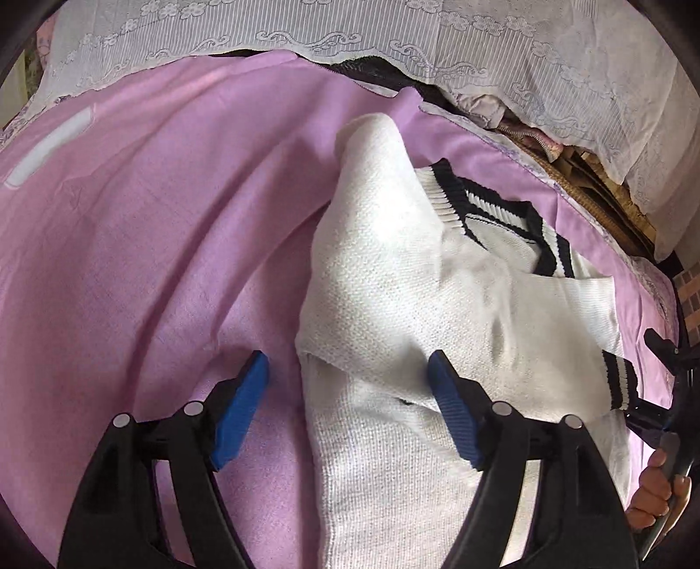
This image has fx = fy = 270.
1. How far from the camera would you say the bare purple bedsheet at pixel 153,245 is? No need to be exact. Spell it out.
One hundred fifteen millimetres.
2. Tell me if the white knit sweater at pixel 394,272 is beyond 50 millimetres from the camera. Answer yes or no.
Yes.
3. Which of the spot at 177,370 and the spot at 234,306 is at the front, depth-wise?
The spot at 177,370.
